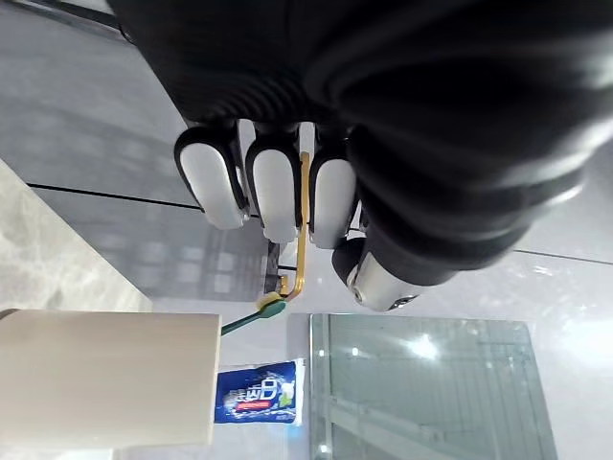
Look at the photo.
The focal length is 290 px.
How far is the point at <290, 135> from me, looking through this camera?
3.5 inches
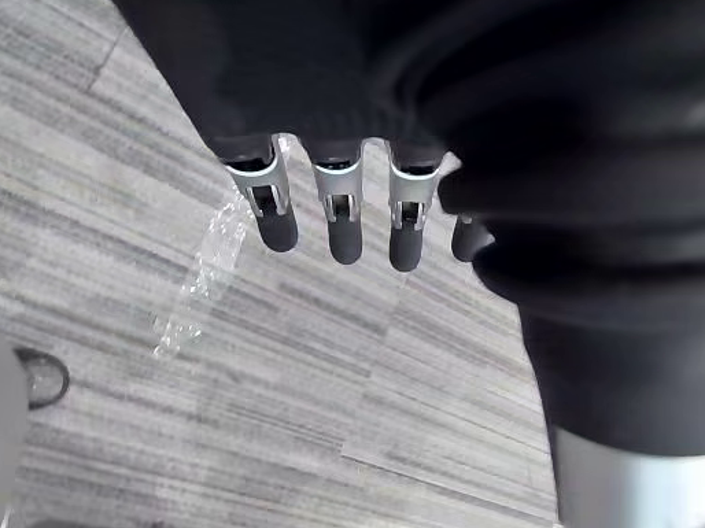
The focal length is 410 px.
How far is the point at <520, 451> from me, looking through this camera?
27.4 inches
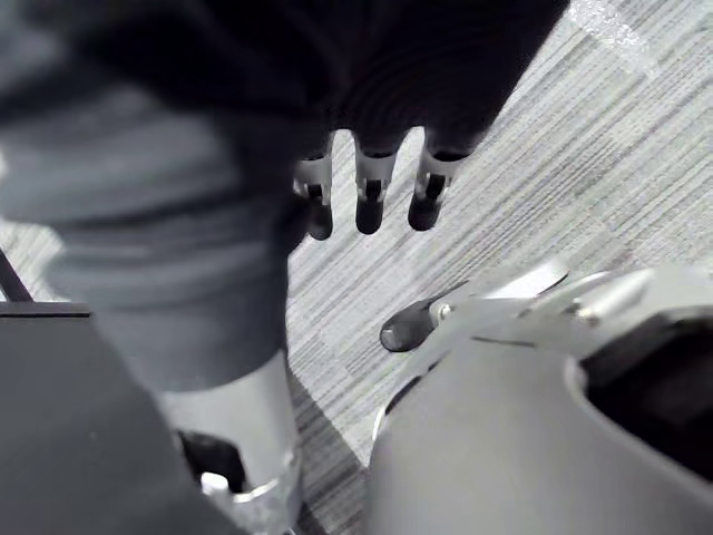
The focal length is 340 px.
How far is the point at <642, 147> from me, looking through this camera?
18.9 inches
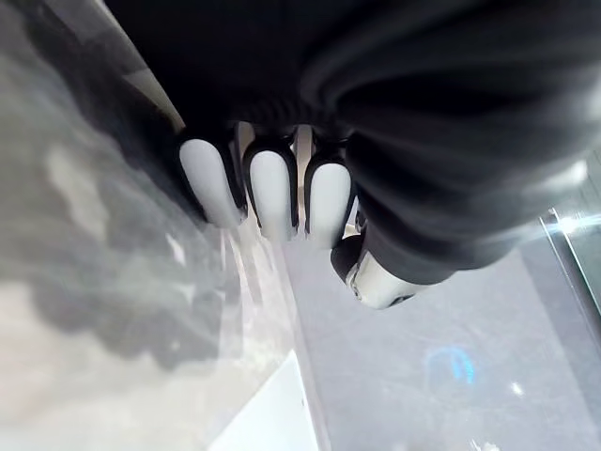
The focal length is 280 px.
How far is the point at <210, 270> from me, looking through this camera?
4.1 inches
